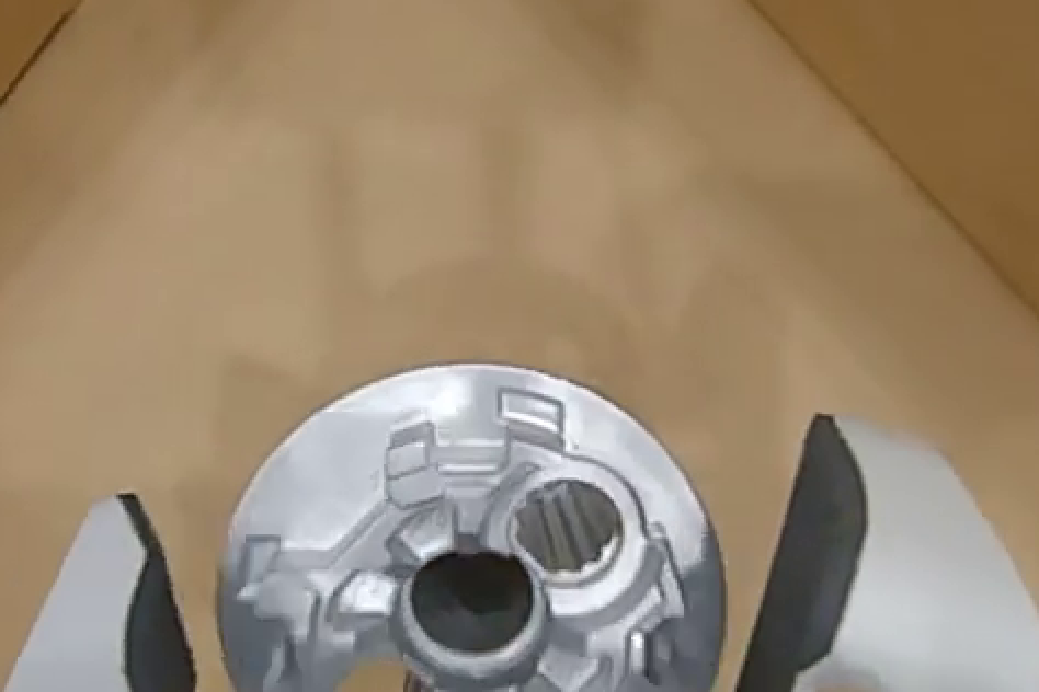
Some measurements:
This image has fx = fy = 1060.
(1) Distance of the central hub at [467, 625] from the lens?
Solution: approx. 4 in
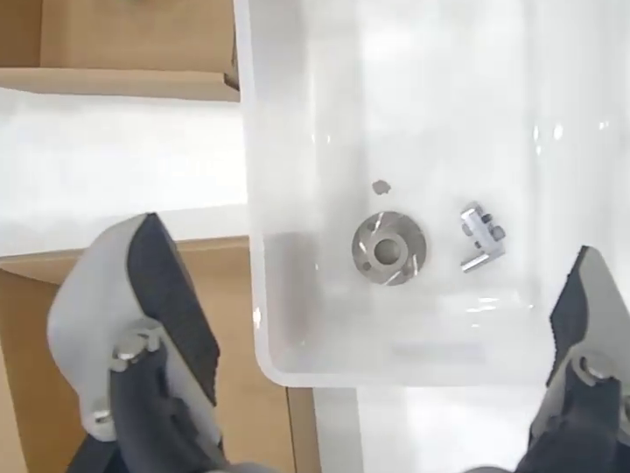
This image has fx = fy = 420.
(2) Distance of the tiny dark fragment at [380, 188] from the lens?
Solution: approx. 12 in
